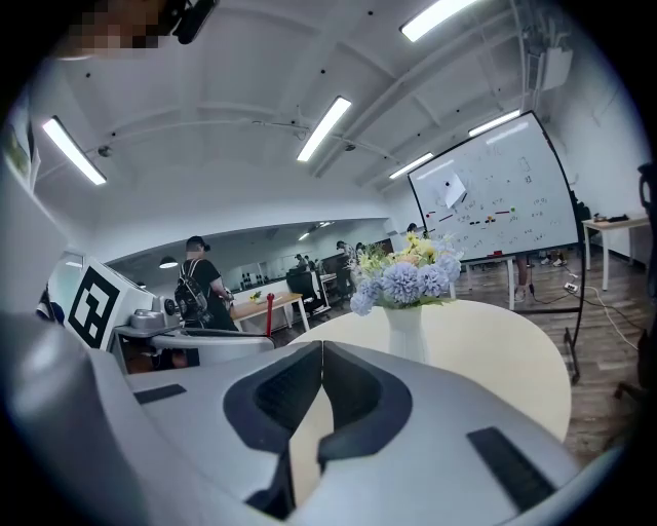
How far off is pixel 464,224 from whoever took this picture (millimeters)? 929
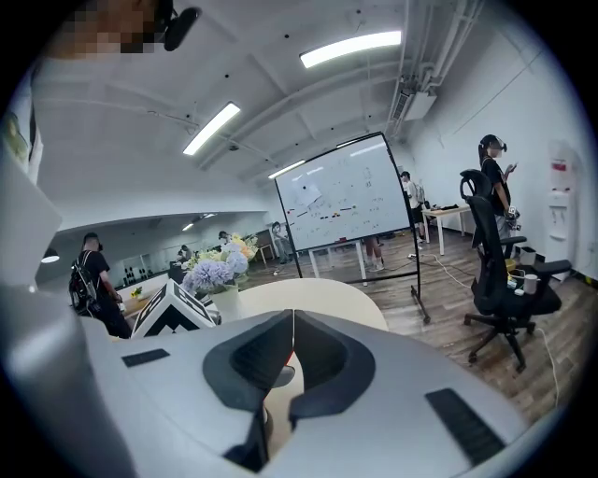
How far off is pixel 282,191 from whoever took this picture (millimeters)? 1494
